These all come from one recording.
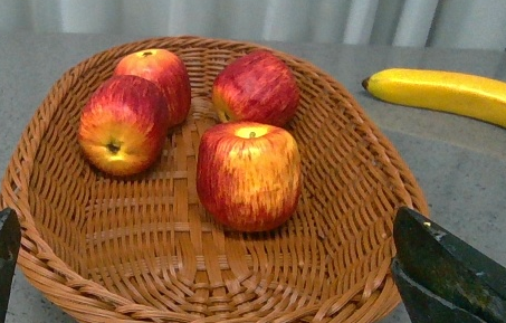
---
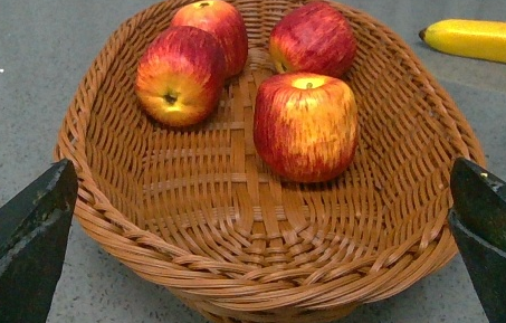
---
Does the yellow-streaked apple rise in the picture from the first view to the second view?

Yes.

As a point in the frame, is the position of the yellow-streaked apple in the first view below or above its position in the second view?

Below.

